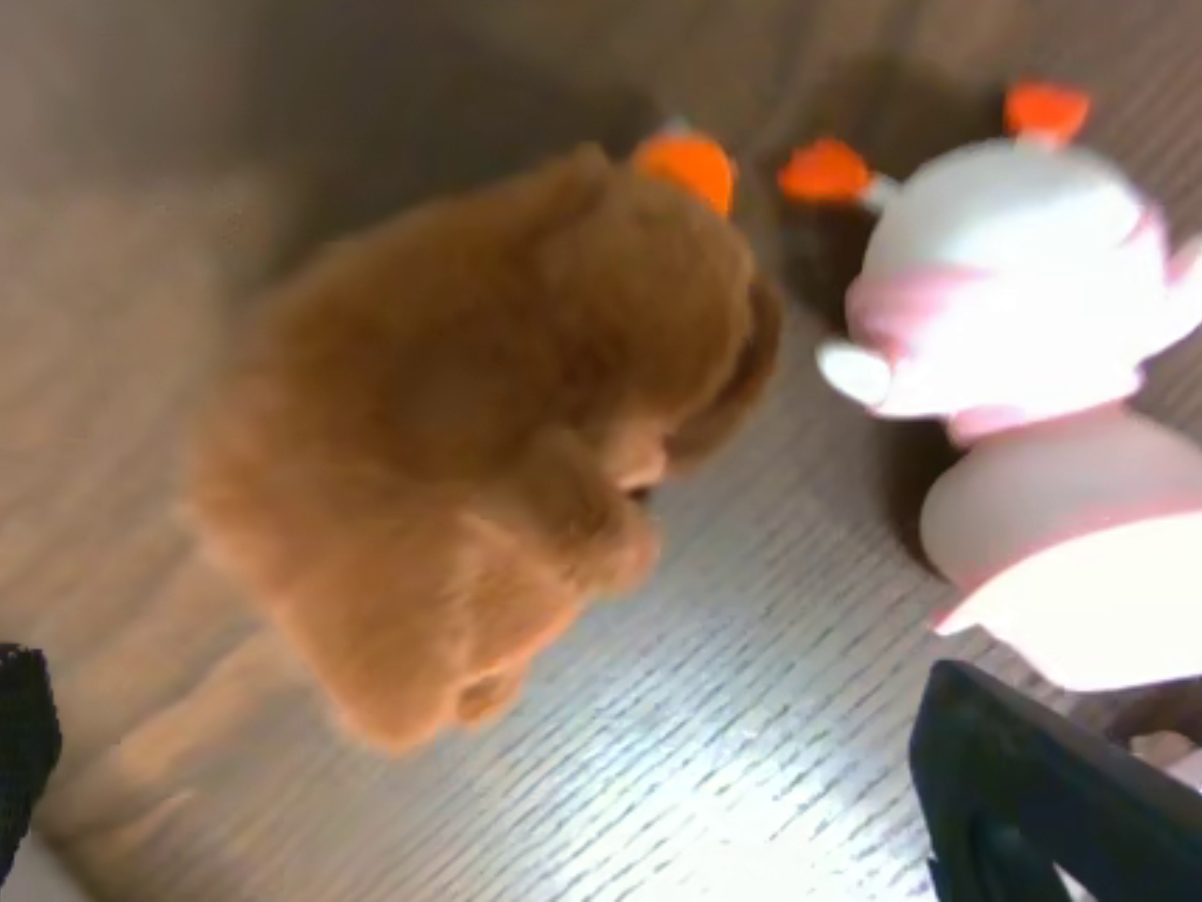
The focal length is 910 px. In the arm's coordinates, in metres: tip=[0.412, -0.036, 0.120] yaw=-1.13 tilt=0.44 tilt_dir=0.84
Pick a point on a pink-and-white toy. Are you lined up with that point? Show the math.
Pink-and-white toy: at (1057, 425)
Going straight down, the gripper lands at: (531, 600)
Gap right in the image ≈ 0.093 m
Gap up in the image ≈ 0.028 m
Image right, in the arm's axes = (cos(yaw), sin(yaw)) = (cos(-1.13), sin(-1.13)) = (0.427, -0.904)
Image up, in the arm's axes = (-sin(yaw), cos(yaw)) = (0.904, 0.427)
Move = gap right * image right + gap up * image up = 0.093 * (0.427, -0.904) + 0.028 * (0.904, 0.427) = (0.065, -0.072) m
New position = tip + move = (0.412, -0.036) + (0.065, -0.072) = (0.477, -0.108) m
Length of the move = sqrt(0.065^2 + (-0.072)^2) = 0.097 m
Lined up (within 0.02 m)? 0.097 >= 0.02, so no
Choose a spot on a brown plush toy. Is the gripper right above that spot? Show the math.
Brown plush toy: at (481, 439)
Going straight down, the gripper lands at: (531, 600)
Gap right in the image ≈ -0.009 m
Gap up in the image ≈ 0.026 m
Image right, in the arm's axes = (cos(yaw), sin(yaw)) = (cos(-1.13), sin(-1.13)) = (0.427, -0.904)
Image up, in the arm's axes = (-sin(yaw), cos(yaw)) = (0.904, 0.427)
Move = gap right * image right + gap up * image up = -0.009 * (0.427, -0.904) + 0.026 * (0.904, 0.427) = (0.020, 0.019) m
New position = tip + move = (0.412, -0.036) + (0.020, 0.019) = (0.432, -0.017) m
Length of the move = sqrt(0.020^2 + 0.019^2) = 0.028 m
Lined up (within 0.02 m)? 0.028 >= 0.02, so no
